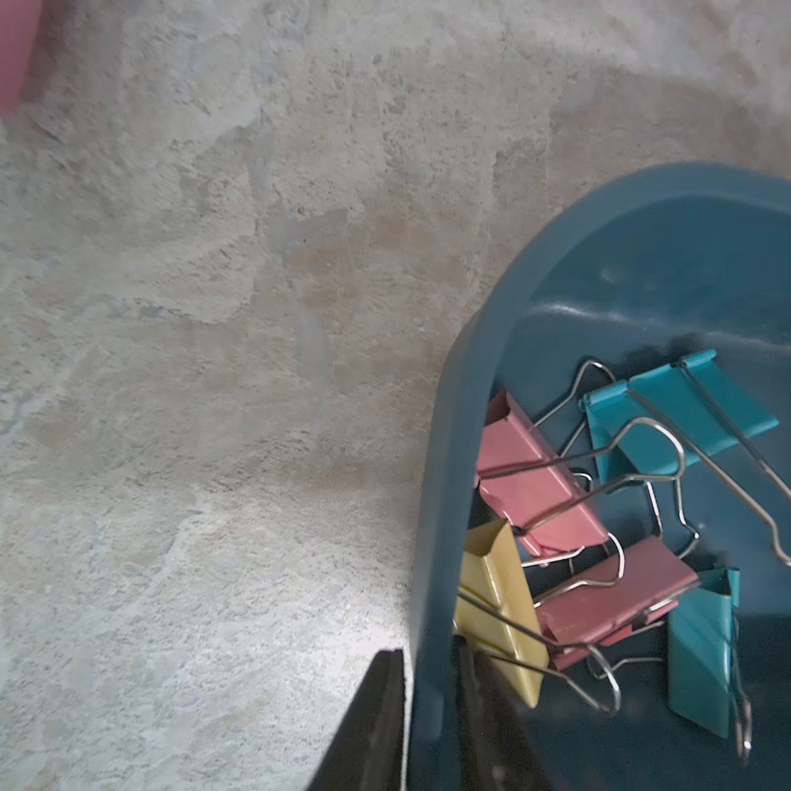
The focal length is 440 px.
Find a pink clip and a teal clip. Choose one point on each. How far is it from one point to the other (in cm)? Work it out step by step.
Pink clip: pixel (525, 496), depth ≈ 13.5 cm
Teal clip: pixel (704, 679), depth ≈ 15.5 cm
Gap in the image plane ≈ 9.2 cm
Depth gap = 15.5 - 13.5 = 2.0 cm
Straight-line distance = √(gap in the image plane² + depth gap²) = √(9.2² + 2.0²) = 9.4 cm
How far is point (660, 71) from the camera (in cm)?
14.1
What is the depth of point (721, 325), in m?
0.154
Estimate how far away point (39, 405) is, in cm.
11.5
